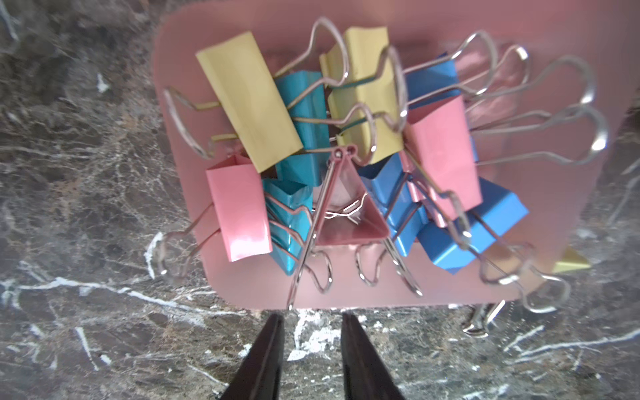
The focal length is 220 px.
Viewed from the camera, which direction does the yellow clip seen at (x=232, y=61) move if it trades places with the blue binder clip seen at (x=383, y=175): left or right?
right
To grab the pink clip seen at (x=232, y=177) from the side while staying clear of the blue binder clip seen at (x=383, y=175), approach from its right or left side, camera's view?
left
